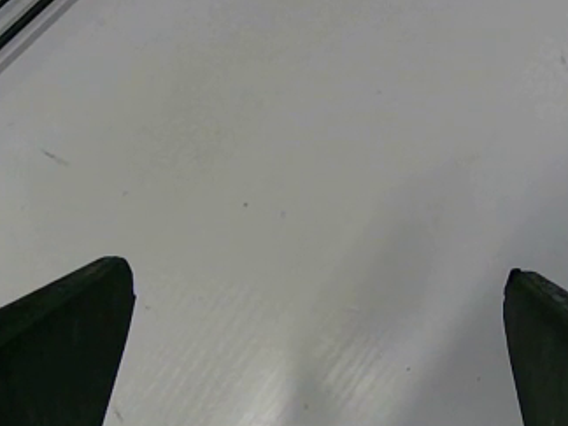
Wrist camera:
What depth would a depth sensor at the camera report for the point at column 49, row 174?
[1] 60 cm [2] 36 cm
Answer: 2
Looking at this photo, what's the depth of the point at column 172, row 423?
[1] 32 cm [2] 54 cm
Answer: 1
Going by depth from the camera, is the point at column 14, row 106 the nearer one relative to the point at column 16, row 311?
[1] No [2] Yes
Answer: 1
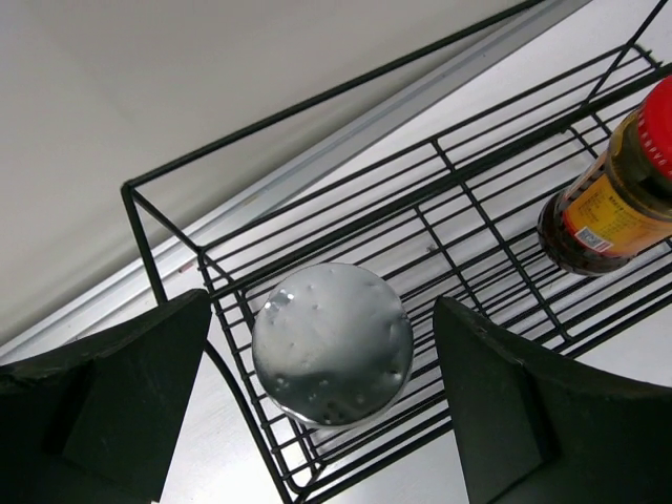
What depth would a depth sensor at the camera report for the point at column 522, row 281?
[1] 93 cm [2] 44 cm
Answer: 2
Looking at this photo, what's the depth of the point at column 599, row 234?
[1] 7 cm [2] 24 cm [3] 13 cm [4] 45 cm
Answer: 2
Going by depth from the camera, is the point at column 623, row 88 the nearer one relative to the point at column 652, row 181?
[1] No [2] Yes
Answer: 1
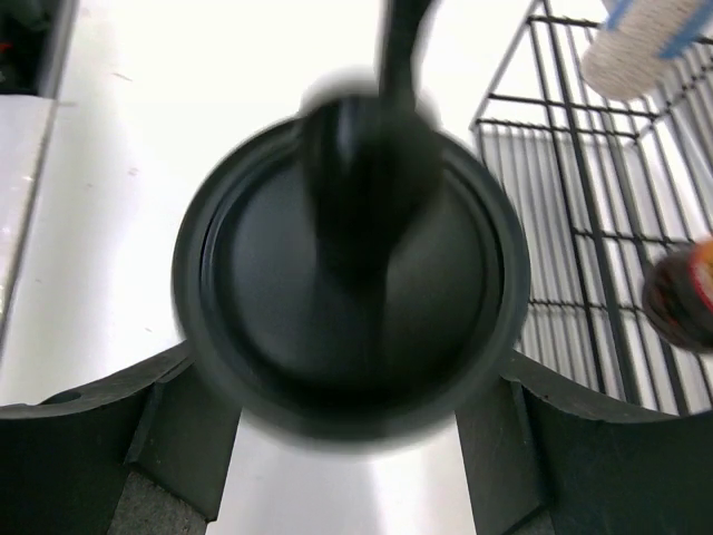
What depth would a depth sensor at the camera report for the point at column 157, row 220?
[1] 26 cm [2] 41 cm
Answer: 2
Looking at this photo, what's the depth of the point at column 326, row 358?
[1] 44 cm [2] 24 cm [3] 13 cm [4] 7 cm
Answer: 4
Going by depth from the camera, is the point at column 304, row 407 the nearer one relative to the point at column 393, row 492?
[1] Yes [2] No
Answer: 1
